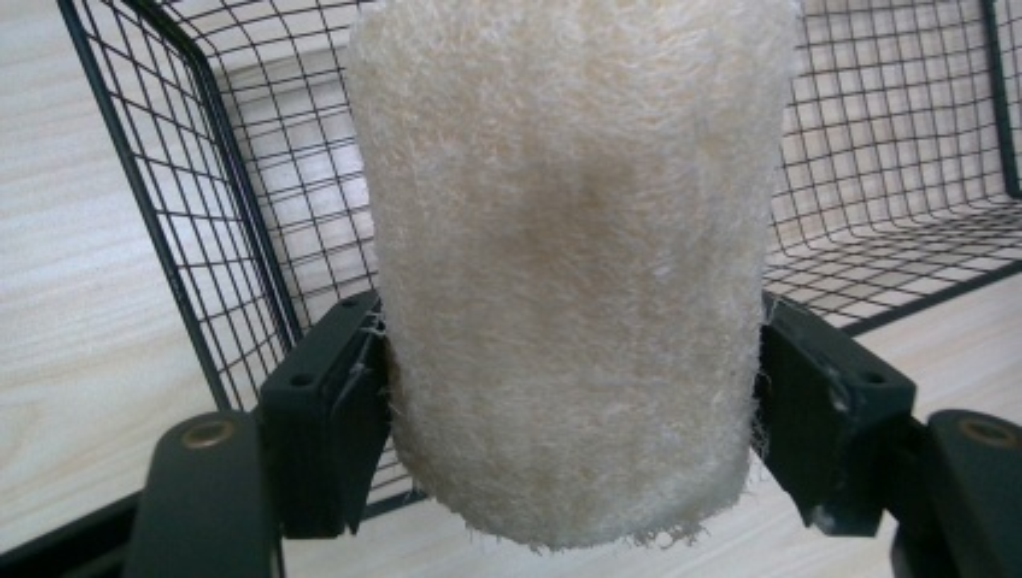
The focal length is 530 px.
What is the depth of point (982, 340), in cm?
28.1
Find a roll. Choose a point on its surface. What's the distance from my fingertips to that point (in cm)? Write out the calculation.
Where the fingertips would meet: at (555, 324), depth: about 11.4 cm
Roll: at (567, 268), depth: about 6.4 cm
Forward = object depth - fingertip depth = 6.4 - 11.4 = -5.0 cm
Right of the fingertips: about -0.3 cm
Down from the fingertips: about -1.0 cm
Total distance = sqrt(forward^2 + right^2 + down^2) = sqrt((-5.0)^2 + (-0.3)^2 + (-1.0)^2) = 5.1 cm
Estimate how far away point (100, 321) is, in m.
0.186
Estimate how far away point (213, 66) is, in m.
0.189
